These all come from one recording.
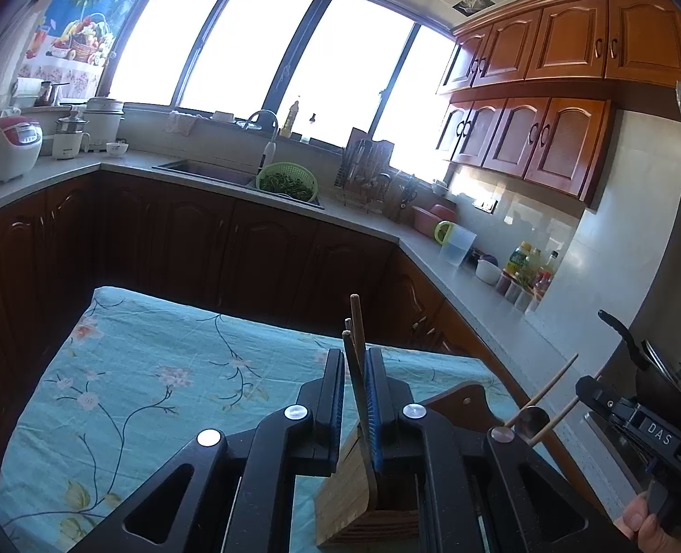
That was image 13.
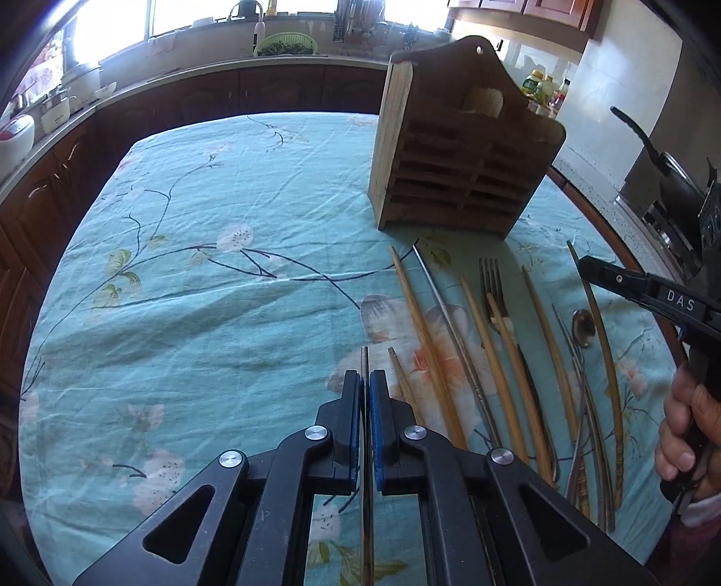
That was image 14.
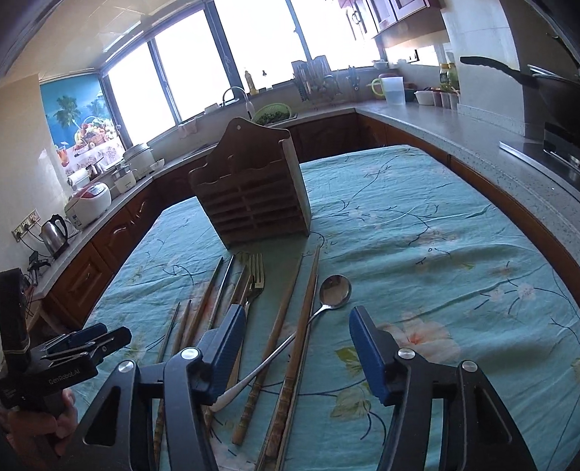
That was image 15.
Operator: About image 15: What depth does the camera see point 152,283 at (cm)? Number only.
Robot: 35.0
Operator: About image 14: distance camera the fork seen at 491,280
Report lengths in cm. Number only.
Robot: 21.5
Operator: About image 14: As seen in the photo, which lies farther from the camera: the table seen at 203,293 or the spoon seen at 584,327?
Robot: spoon
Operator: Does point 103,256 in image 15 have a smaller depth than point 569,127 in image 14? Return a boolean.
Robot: False
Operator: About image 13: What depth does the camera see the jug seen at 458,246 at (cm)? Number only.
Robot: 113.1
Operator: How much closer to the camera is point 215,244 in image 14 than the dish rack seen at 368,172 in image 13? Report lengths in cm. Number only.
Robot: 124.9
